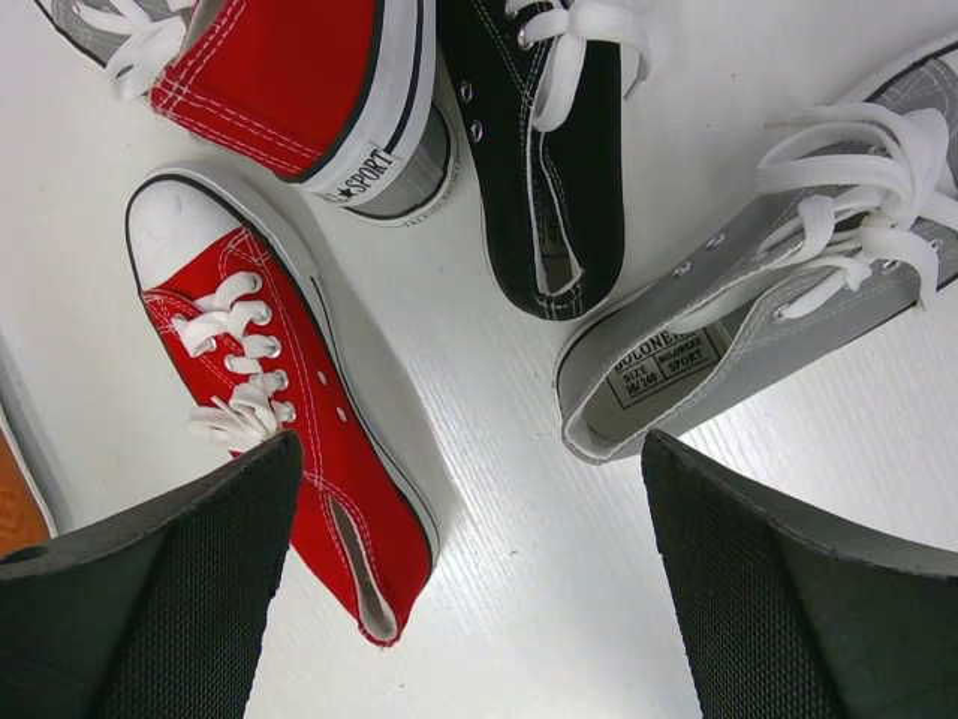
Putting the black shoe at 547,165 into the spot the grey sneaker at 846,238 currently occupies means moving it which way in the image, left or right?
right
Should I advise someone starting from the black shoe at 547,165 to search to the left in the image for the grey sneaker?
no
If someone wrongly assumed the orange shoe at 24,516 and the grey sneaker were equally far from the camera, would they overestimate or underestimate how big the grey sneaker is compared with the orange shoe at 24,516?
overestimate
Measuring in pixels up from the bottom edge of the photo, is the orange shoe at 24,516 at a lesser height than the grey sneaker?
yes
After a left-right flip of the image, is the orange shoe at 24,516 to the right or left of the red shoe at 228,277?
right
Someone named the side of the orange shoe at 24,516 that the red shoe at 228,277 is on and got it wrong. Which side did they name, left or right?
left
